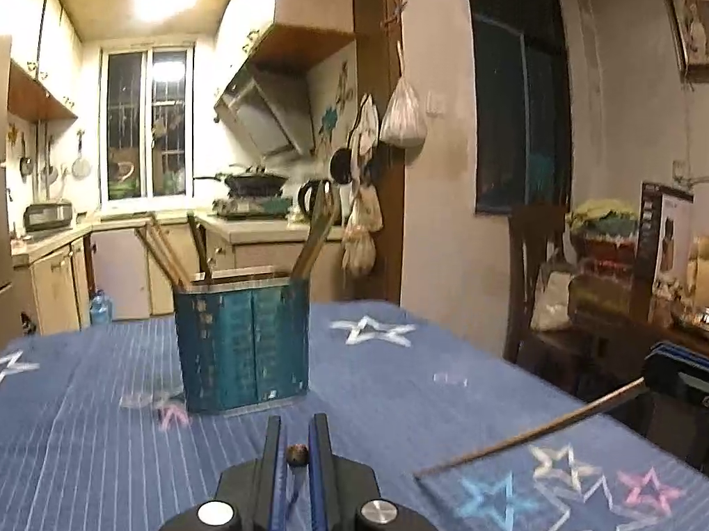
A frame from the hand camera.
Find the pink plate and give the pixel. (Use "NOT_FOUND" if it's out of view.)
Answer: NOT_FOUND
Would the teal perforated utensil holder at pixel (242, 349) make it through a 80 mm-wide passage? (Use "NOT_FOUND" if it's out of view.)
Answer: nope
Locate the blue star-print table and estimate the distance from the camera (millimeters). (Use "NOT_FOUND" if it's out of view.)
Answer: (53, 481), 322 mm
